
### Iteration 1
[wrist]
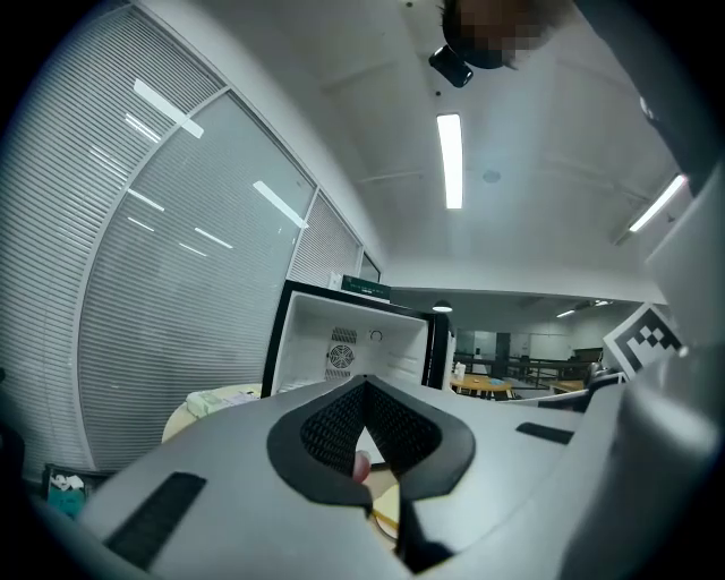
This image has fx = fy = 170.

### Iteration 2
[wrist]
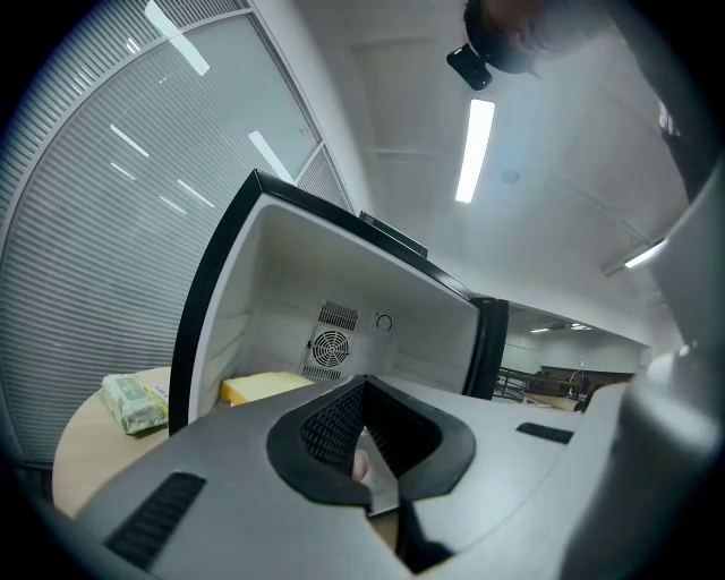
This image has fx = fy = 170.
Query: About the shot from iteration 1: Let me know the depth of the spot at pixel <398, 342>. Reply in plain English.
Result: 0.575 m or so.
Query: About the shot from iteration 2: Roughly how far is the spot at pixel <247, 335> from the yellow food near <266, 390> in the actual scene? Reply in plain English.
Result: roughly 0.137 m
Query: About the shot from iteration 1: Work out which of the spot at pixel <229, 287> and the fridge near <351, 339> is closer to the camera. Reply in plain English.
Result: The fridge near <351, 339> is closest.
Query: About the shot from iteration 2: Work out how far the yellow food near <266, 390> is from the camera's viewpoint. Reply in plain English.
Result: Looks like 0.185 m.
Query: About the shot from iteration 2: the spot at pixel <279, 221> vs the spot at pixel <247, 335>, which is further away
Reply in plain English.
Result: The spot at pixel <247, 335>, it's more distant.
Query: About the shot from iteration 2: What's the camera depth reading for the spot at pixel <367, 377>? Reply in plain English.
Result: Depth: 0.101 m.
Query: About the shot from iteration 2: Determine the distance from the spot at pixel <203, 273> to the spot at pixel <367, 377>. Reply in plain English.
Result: Approximately 0.153 m.
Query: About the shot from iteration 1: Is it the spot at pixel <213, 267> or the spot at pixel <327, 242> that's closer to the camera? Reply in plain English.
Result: It's the spot at pixel <213, 267>.
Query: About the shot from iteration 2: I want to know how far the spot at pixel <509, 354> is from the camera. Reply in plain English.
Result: 3.357 m.
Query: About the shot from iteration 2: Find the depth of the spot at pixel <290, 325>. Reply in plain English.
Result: Looks like 0.335 m.
